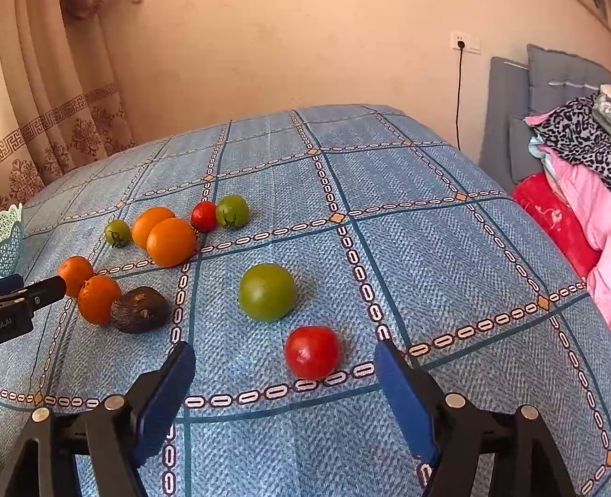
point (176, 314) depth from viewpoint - 7 in
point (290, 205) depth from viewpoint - 10 in
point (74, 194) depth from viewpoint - 14 in
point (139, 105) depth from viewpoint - 37 in
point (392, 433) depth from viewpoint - 4 in
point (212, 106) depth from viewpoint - 40 in
